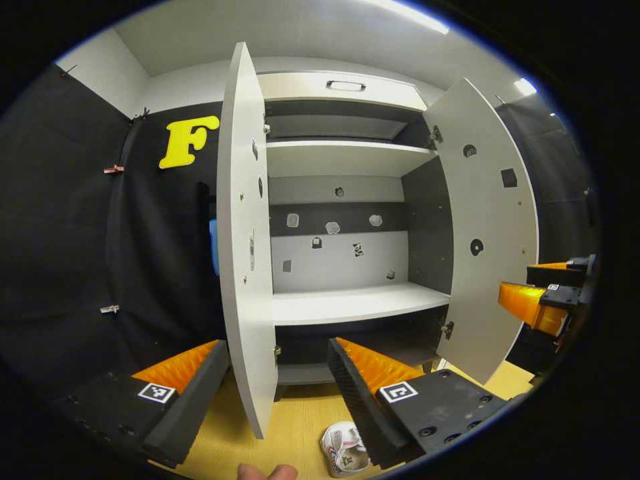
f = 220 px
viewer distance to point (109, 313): 50.2 cm
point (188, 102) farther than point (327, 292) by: 13.8 cm
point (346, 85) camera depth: 45.0 cm
